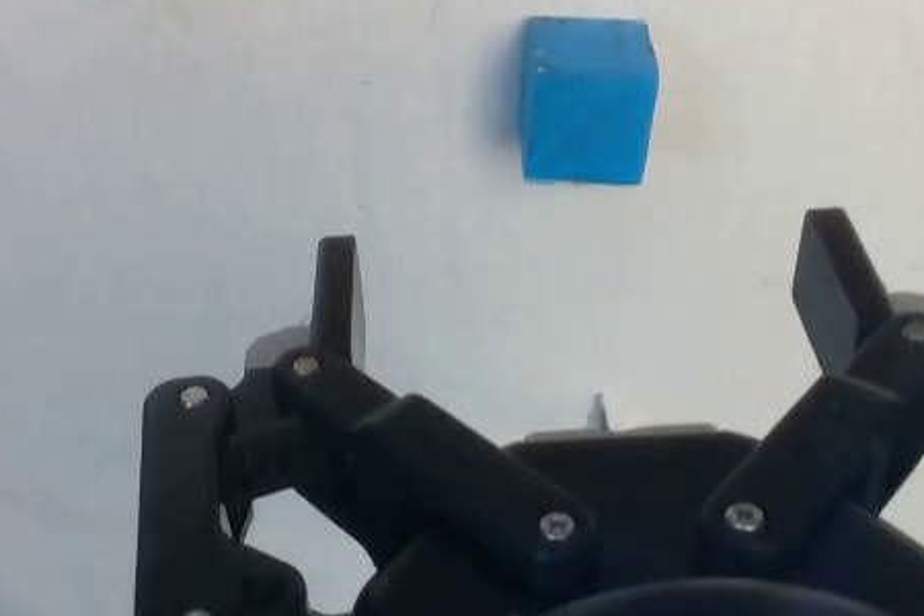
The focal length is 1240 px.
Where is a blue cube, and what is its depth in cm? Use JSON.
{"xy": [590, 68], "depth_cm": 47.9}
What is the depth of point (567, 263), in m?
0.596
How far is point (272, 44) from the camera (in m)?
0.526
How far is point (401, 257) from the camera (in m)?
0.597
